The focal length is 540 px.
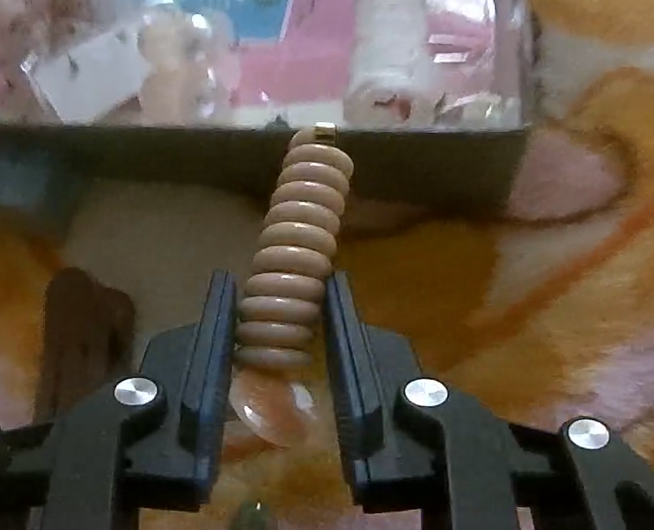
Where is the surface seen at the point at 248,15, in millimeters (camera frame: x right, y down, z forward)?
(-36, -115, 229)

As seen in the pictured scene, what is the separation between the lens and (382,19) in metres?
0.168

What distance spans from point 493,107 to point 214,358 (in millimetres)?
145

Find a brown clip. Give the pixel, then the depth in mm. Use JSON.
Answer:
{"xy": [77, 335], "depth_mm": 156}

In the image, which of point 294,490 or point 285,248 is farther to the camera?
point 294,490

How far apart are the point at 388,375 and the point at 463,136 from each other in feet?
0.265

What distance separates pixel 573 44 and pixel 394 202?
11.3 cm

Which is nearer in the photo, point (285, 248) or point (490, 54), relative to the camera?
point (285, 248)

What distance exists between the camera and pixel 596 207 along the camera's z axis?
0.172 m

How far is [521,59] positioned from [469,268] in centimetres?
7.1

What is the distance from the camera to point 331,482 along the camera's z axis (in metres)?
0.145

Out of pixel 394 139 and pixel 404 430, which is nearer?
pixel 404 430

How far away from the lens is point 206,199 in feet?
0.629

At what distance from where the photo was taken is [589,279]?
0.162m

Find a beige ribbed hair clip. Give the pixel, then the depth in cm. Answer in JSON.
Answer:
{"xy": [293, 265], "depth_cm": 12.1}

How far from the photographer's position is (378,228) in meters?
0.180

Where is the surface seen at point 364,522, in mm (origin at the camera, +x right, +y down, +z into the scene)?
(12, 72, 139)

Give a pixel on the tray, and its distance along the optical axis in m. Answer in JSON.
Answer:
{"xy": [214, 148], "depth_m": 0.167}

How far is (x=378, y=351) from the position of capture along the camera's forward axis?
0.324 feet

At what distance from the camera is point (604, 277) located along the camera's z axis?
161mm
